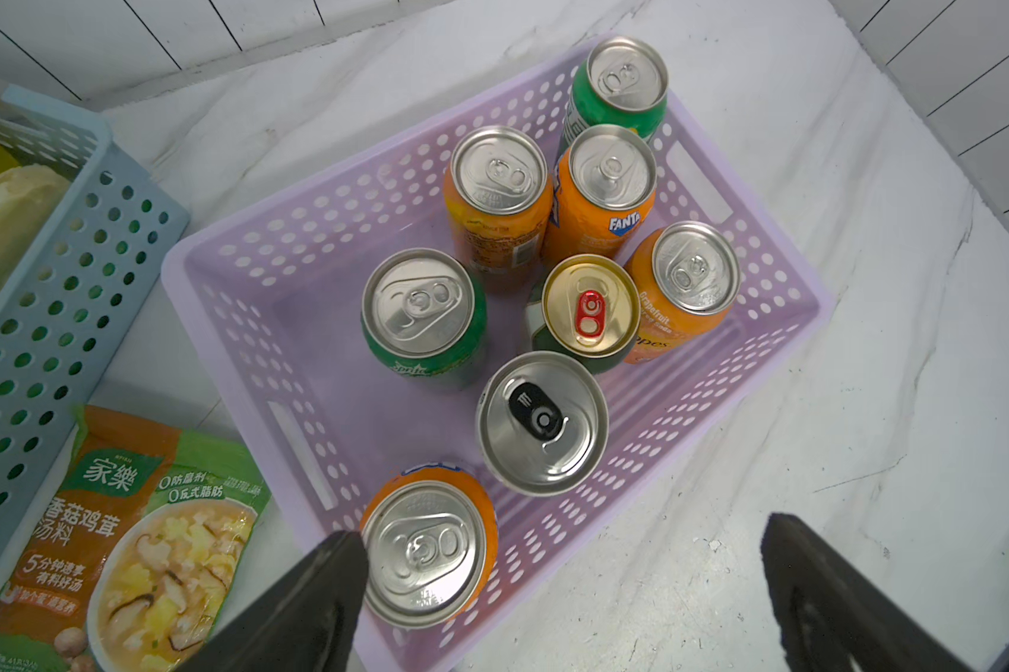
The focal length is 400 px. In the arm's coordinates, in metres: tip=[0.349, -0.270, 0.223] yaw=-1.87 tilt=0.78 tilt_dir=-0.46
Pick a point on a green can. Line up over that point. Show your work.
Green can: at (618, 94)
Spot straight below the gripper: (496, 479)
Gap right in the picture ≈ 0.062 m
Gap up in the picture ≈ 0.215 m
Picture right, in the arm's axes = (cos(yaw), sin(yaw)) = (cos(-1.87), sin(-1.87)) = (-0.295, -0.956)
Picture up, in the arm's axes = (-sin(yaw), cos(yaw)) = (0.956, -0.295)
Move = gap right × picture right + gap up × picture up = 0.062 × (-0.295, -0.956) + 0.215 × (0.956, -0.295) = (0.187, -0.123) m
New position = tip + move = (0.349, -0.270) + (0.187, -0.123) = (0.536, -0.393) m
Distance to move = √(0.187² + (-0.123)²) = 0.224 m
Lined up to begin with (within 0.02 m)? 0.224 ≥ 0.02, so no
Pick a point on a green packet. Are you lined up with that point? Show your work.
Green packet: at (111, 599)
Spot straight below the gripper: (496, 479)
Gap right in the picture ≈ -0.223 m
Gap up in the picture ≈ -0.058 m
Picture right, in the arm's axes = (cos(yaw), sin(yaw)) = (cos(-1.87), sin(-1.87)) = (-0.295, -0.956)
Picture up, in the arm's axes = (-sin(yaw), cos(yaw)) = (0.956, -0.295)
Move = gap right × picture right + gap up × picture up = -0.223 × (-0.295, -0.956) + (-0.058) × (0.956, -0.295) = (0.010, 0.230) m
New position = tip + move = (0.349, -0.270) + (0.010, 0.230) = (0.359, -0.040) m
Distance to move = √(0.010² + 0.230²) = 0.230 m
Lined up (within 0.02 m)? 0.230 ≥ 0.02, so no
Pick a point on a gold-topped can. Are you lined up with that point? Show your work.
Gold-topped can: at (582, 309)
Spot straight below the gripper: (496, 479)
Gap right in the picture ≈ 0.037 m
Gap up in the picture ≈ 0.085 m
Picture right, in the arm's axes = (cos(yaw), sin(yaw)) = (cos(-1.87), sin(-1.87)) = (-0.295, -0.956)
Picture up, in the arm's axes = (-sin(yaw), cos(yaw)) = (0.956, -0.295)
Move = gap right × picture right + gap up × picture up = 0.037 × (-0.295, -0.956) + 0.085 × (0.956, -0.295) = (0.070, -0.060) m
New position = tip + move = (0.349, -0.270) + (0.070, -0.060) = (0.419, -0.330) m
Distance to move = √(0.070² + (-0.060)²) = 0.092 m
Lined up (within 0.02 m)? 0.092 ≥ 0.02, so no
